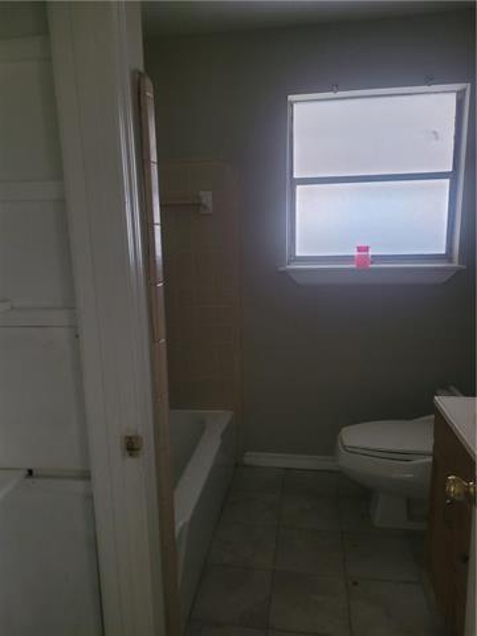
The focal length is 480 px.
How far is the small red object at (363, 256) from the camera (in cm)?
260.2
